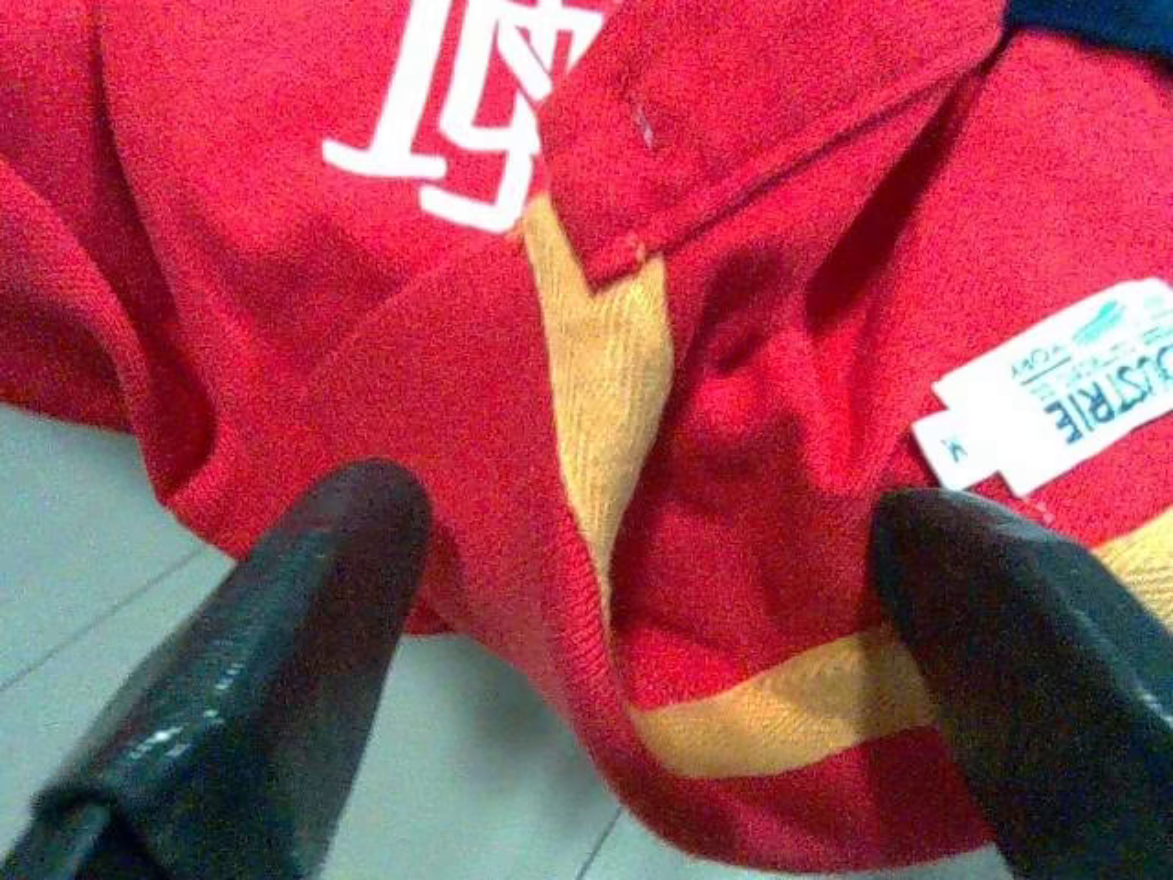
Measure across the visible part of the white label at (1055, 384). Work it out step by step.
Actual size ≈ 2.0 cm
Edge pixels: (1025, 330), (1095, 455)
Apparent size = √((1095 − 1025)² + (455 − 330)²) = 143 px
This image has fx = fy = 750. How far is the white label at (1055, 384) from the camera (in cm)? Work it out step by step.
Depth = focal length × actual size / apparent size = 750 × 2.0 / 143 = 10.5 cm
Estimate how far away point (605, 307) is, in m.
0.092
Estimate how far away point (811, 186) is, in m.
0.095
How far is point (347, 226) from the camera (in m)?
0.121
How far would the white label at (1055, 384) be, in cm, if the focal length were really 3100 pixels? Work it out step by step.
Depth = focal length × actual size / apparent size = 3100 × 2.0 / 143 = 43.4 cm
